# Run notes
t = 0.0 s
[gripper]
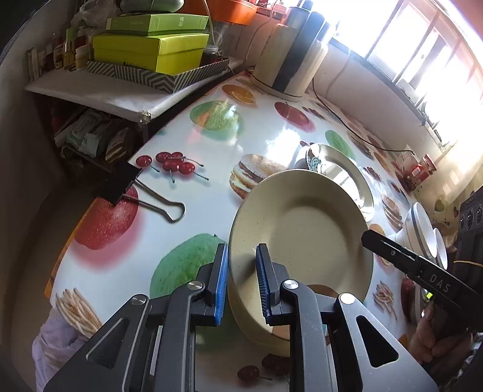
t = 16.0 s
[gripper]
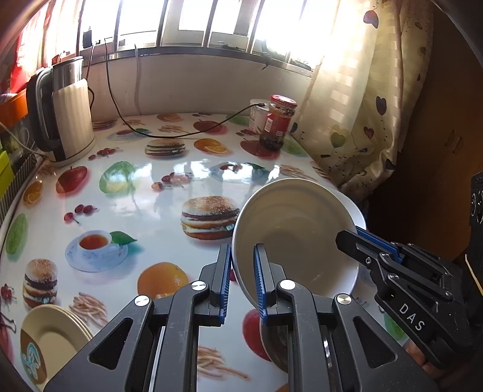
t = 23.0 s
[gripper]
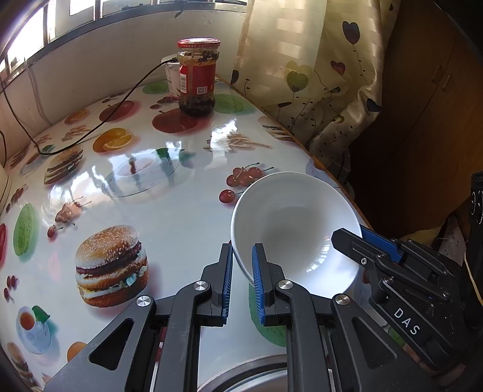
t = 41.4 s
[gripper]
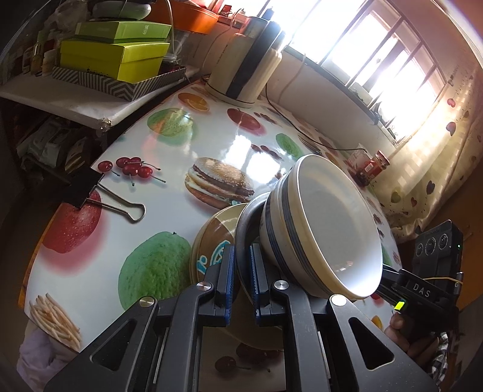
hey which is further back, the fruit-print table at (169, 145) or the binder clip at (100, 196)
fruit-print table
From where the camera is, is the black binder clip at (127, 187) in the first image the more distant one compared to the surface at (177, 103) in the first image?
No.
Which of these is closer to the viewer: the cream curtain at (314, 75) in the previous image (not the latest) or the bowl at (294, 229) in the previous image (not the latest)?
bowl
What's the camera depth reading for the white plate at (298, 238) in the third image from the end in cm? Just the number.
16.0
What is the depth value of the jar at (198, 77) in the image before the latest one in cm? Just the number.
23.1
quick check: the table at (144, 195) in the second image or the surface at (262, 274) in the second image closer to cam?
surface at (262, 274) in the second image
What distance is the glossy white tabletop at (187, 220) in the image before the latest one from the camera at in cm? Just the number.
18.7
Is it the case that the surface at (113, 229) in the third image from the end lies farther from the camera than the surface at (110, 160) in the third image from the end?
No.
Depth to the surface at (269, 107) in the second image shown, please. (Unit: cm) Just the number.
39.6
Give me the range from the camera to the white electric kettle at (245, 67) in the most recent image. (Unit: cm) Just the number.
33.4
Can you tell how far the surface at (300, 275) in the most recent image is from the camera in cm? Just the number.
8.4
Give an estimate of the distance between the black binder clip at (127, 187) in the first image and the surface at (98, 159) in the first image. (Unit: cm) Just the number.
45.6
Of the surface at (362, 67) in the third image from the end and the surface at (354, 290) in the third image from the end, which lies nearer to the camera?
surface at (354, 290) in the third image from the end
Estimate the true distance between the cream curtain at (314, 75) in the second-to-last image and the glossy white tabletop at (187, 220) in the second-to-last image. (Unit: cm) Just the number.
42.9
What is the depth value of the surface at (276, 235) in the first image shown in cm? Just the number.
13.8
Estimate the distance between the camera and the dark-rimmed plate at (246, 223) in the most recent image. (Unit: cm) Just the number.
12.7
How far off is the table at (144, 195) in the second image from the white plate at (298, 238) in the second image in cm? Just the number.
24.3
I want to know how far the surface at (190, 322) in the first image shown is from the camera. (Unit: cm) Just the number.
5.6
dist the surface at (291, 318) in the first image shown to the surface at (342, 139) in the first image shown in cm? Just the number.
43.2
